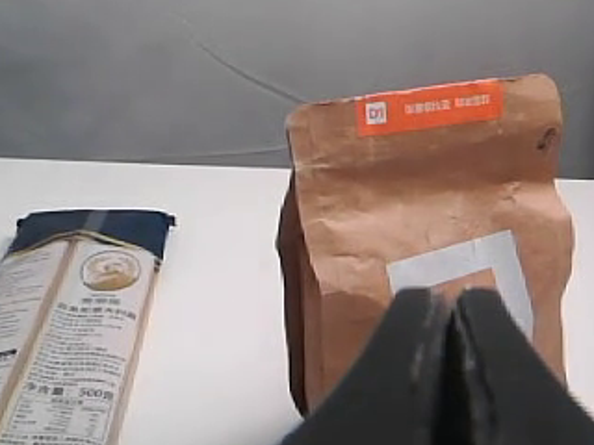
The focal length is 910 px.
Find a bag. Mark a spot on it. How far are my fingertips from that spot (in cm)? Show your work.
Where the fingertips would meet: at (445, 402), depth ≈ 12.0 cm
Bag: at (422, 188), depth ≈ 35.9 cm
Forward = object depth - fingertip depth = 35.9 - 12.0 = 23.9 cm
Right of the fingertips ≈ -0.6 cm
Down from the fingertips ≈ -1.7 cm
Total distance = √(forward² + right² + down²) = √(23.9² + (-0.6)² + (-1.7)²) = 24.0 cm
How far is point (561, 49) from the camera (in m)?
0.932
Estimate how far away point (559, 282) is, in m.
0.387
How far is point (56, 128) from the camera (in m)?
0.962
